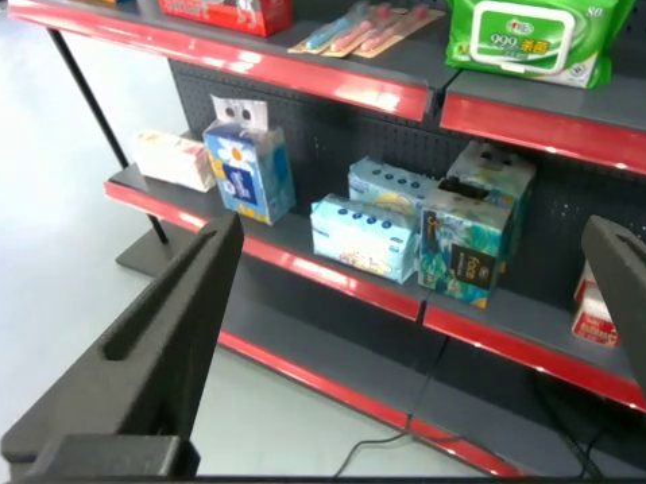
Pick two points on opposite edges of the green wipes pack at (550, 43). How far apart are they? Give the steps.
Actual span ≈ 18.6 cm
Edges: (449, 43), (610, 43)
Span in the image = 610 - 449 = 161 px
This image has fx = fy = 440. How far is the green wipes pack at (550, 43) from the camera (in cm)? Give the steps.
Distance = focal length * actual span / span in the image = 440 * 18.6 / 161 = 50.8 cm
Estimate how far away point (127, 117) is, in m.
2.167
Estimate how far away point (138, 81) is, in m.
2.395
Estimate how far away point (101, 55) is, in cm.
257.2
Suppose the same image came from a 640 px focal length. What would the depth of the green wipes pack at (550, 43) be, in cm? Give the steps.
Distance = focal length * actual span / span in the image = 640 * 18.6 / 161 = 73.9 cm
